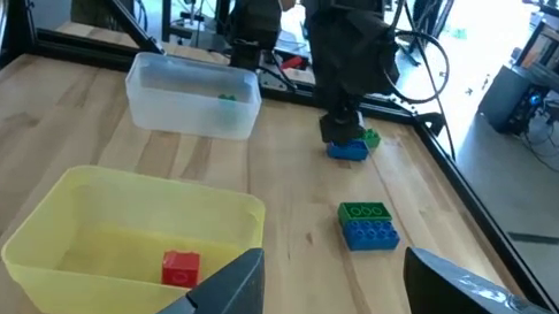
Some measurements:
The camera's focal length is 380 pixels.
If the blue block seen at (368,235) slides left in the image, does the sideways gap between it and the red block seen at (181,263) get smaller? yes
After mirroring the image left-to-right, would the blue block seen at (368,235) sit to the left or right of the red block seen at (181,263)? left
